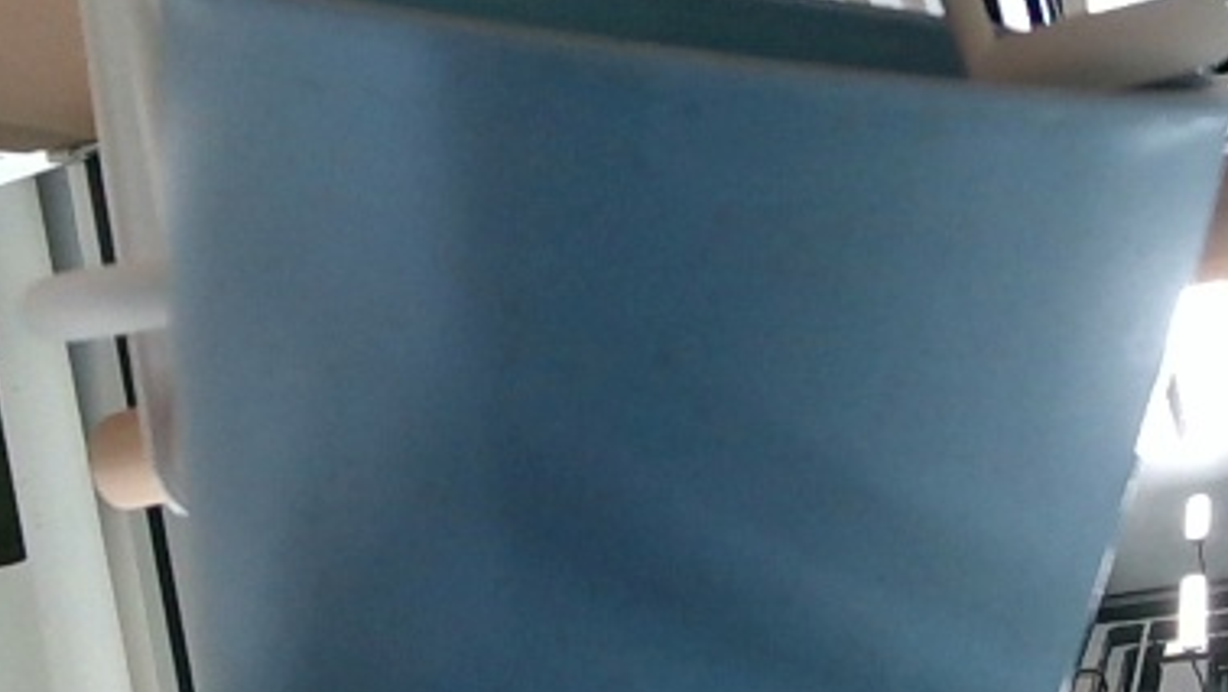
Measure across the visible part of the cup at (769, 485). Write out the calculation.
True size ≈ 6.9 cm
Endpoints: (183, 485), (1125, 485)
Size in pixels = 1125 - 183 = 942 px
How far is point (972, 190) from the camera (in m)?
0.075
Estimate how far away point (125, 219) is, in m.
0.144
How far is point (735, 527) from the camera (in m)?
0.081
